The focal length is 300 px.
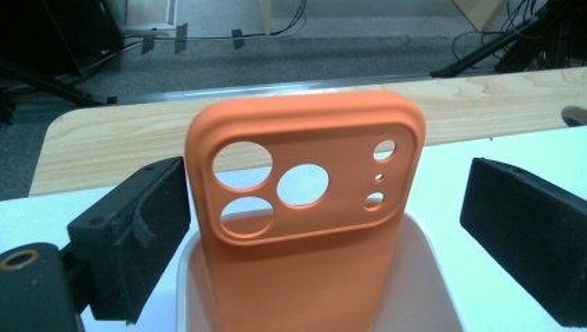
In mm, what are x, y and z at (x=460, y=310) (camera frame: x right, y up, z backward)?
(58, -51, -104)

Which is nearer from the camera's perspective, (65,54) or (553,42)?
(65,54)

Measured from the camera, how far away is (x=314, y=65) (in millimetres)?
1358

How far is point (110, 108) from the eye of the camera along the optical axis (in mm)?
284

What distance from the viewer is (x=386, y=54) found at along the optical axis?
144.3 cm

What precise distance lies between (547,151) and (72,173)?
16.59 inches

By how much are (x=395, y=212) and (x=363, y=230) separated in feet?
0.043

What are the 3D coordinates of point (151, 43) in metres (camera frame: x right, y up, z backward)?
(-0.640, 0.554, -1.347)

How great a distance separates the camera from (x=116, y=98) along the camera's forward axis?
1.136m

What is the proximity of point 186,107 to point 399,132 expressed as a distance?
0.821 ft

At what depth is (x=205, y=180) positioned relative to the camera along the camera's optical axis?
3.18 inches

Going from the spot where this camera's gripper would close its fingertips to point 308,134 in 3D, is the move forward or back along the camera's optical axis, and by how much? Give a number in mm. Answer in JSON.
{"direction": "back", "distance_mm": 29}

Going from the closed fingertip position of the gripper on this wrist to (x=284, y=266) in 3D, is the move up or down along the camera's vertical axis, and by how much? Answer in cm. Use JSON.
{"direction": "down", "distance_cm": 3.6}

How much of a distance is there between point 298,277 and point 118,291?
0.069 metres

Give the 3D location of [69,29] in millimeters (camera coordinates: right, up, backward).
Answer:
(-827, 505, -1102)

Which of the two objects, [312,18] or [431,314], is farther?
[312,18]

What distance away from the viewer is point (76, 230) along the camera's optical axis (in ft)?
0.189

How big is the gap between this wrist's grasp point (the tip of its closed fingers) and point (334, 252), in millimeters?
31

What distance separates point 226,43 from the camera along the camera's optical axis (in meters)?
1.389

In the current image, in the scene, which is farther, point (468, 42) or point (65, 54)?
point (468, 42)

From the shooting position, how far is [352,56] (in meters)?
1.416

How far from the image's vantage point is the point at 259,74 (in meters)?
1.296

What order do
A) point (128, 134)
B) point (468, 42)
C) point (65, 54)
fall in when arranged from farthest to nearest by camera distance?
point (468, 42), point (65, 54), point (128, 134)

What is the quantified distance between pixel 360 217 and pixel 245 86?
121.4 centimetres

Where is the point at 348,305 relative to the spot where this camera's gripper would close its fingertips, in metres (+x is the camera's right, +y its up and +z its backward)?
(0.015, -0.061, -0.024)

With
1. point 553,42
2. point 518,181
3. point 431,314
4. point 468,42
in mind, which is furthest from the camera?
point 468,42
